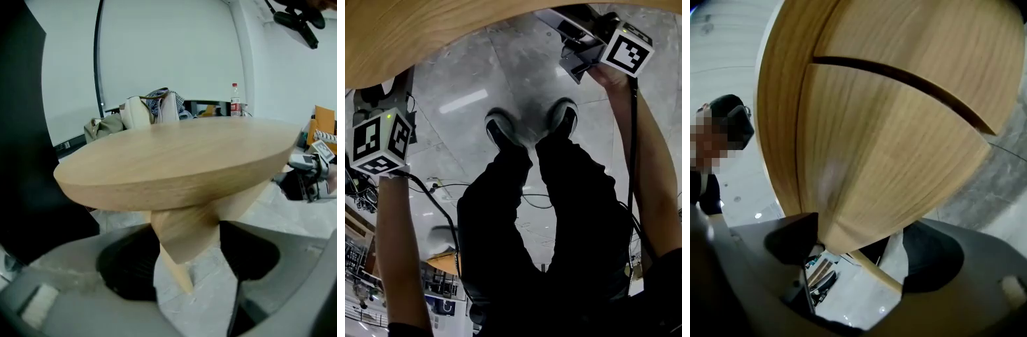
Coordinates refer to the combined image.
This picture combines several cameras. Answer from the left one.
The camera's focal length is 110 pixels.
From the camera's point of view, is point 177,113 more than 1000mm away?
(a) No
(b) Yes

(a) No

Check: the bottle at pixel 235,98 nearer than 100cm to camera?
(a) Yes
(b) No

(a) Yes

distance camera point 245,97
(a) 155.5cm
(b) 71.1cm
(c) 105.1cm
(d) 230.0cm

(c) 105.1cm

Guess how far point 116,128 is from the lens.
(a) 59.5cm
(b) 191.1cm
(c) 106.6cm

(a) 59.5cm

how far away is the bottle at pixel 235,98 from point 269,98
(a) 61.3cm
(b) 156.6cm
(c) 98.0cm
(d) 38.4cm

(b) 156.6cm

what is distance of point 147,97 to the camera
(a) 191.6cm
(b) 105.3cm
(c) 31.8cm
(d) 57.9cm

(d) 57.9cm

